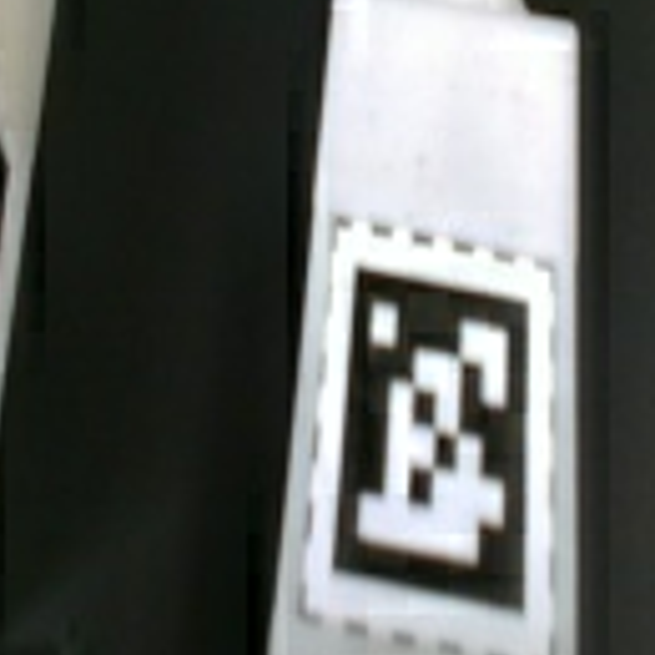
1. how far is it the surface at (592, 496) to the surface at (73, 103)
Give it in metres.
~0.087 m
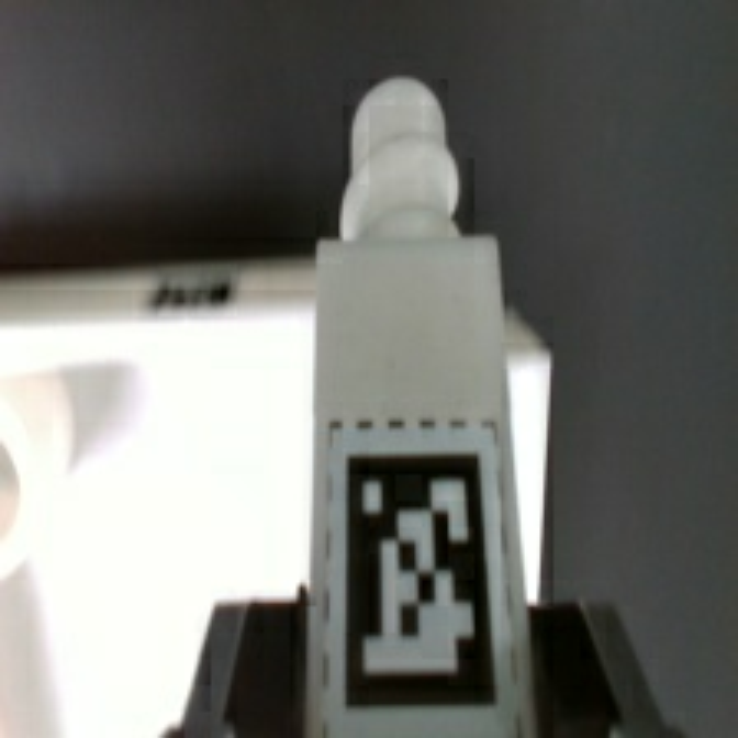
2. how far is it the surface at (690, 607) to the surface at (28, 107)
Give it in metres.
~0.256 m
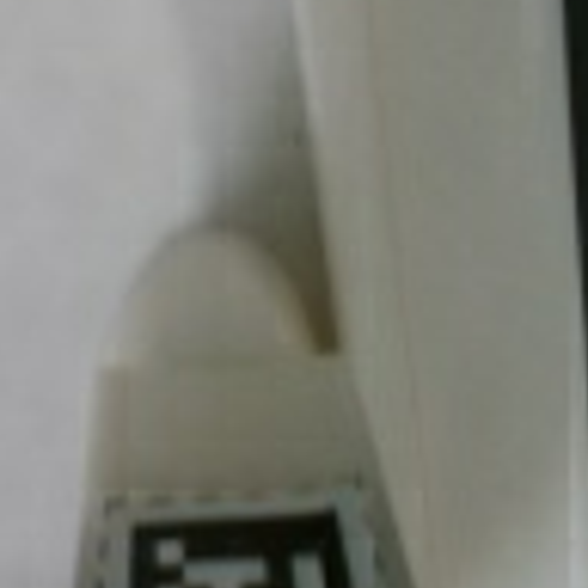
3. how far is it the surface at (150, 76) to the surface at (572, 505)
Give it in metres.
~0.063 m
